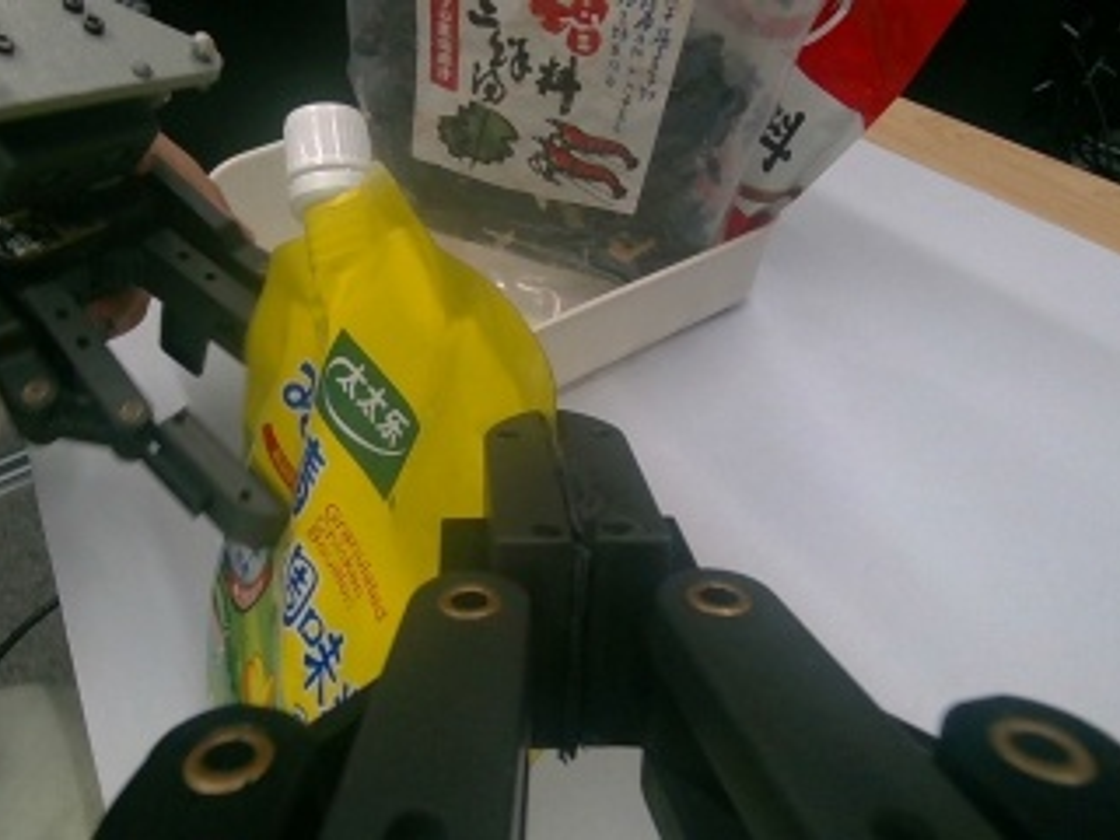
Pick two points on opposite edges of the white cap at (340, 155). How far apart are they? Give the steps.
Physical size ≈ 1.7 cm
Opposite edges: (289, 161), (369, 152)
Size in the image = √((369 − 289)² + (161 − 152)²) = 81 px
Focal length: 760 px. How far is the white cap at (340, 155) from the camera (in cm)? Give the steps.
Distance from the camera = focal length × physical size / size in the image = 760 × 1.7 / 81 = 16.0 cm
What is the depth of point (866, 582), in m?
0.270
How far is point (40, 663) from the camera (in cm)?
104.1
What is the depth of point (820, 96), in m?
0.282
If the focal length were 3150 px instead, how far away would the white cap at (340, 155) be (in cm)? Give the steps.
Distance from the camera = focal length × physical size / size in the image = 3150 × 1.7 / 81 = 66.1 cm
